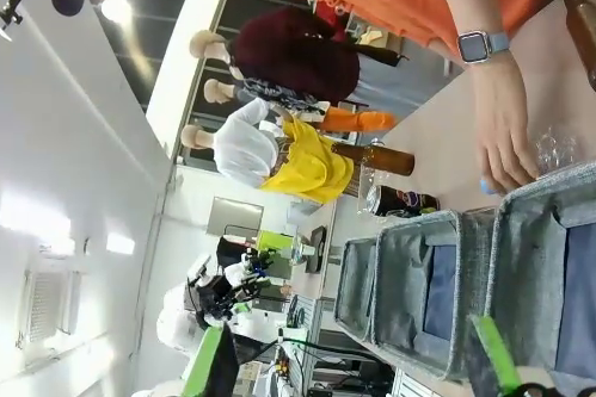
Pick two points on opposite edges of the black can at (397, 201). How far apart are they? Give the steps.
Physical size ≈ 14.2 cm
Endpoints: (367, 200), (439, 203)
Size in the image = √((439 - 367)² + (203 - 200)²) = 72 px
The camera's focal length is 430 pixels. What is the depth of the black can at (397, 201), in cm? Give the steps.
Distance from the camera = focal length × physical size / size in the image = 430 × 14.2 / 72 = 84.8 cm
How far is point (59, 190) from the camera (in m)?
2.62
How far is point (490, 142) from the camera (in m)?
0.49
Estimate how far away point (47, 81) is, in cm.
213.3
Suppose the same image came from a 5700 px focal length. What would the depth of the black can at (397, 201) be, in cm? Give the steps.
Distance from the camera = focal length × physical size / size in the image = 5700 × 14.2 / 72 = 1124.2 cm
